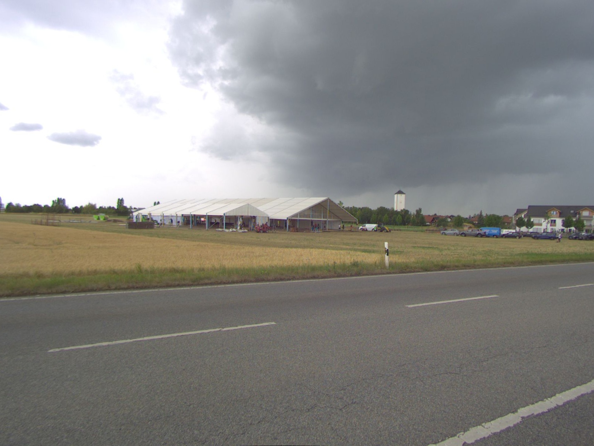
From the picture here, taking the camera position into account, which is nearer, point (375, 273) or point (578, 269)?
point (375, 273)

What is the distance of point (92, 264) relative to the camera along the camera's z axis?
11.6 m

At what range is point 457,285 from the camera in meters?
9.62

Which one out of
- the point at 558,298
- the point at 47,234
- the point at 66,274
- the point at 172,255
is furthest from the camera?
the point at 47,234

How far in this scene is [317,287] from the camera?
892 centimetres

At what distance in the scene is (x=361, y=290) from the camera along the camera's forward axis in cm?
872

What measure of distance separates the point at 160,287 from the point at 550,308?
820 centimetres

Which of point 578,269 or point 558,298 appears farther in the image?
point 578,269

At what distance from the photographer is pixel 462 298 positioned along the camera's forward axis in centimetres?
794

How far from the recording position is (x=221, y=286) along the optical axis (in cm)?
871

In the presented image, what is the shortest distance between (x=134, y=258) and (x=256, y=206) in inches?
2397

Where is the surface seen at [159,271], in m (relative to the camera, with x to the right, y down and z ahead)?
(-3.97, 1.33, 10.42)

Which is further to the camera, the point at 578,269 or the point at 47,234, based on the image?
the point at 47,234

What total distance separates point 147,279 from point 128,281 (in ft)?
1.45

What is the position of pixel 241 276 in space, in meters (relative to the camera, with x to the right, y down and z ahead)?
(-1.55, 1.42, 10.08)

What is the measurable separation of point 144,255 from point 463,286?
11664 millimetres

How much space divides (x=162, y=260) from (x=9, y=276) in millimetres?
5284

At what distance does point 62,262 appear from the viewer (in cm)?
1166

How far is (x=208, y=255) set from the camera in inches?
636

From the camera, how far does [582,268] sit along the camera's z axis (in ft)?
48.8

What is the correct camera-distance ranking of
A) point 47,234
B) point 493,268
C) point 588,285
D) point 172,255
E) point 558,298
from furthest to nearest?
point 47,234 → point 172,255 → point 493,268 → point 588,285 → point 558,298

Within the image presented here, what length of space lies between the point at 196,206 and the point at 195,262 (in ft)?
214

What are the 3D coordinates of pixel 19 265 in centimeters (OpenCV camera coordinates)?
(-814, 121, 1047)
